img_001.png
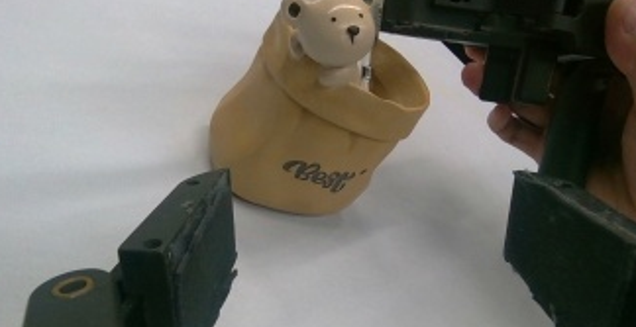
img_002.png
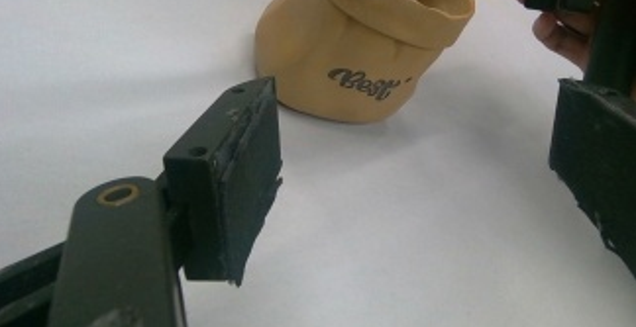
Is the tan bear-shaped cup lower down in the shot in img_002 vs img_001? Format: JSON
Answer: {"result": "no"}
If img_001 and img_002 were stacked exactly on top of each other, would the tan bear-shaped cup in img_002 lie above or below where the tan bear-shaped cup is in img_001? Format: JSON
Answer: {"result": "above"}
